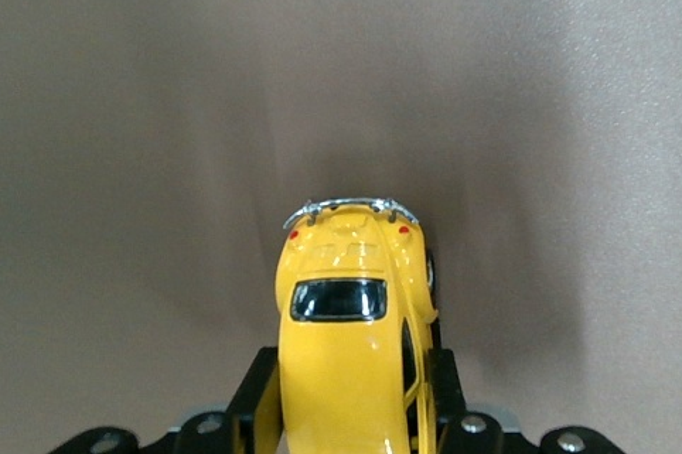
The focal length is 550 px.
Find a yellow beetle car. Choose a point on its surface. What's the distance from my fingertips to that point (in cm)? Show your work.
Where the fingertips would meet: pixel (354, 377), depth ≈ 16.4 cm
Yellow beetle car: pixel (354, 280), depth ≈ 14.0 cm
Forward = object depth − fingertip depth = 14.0 − 16.4 = -2.4 cm
Right of the fingertips ≈ 0.1 cm
Down from the fingertips ≈ -3.4 cm
Distance = √(forward² + right² + down²) = √((-2.4)² + 0.1² + (-3.4)²) = 4.2 cm
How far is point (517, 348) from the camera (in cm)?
16.7
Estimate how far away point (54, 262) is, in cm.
19.4
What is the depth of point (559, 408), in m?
0.168
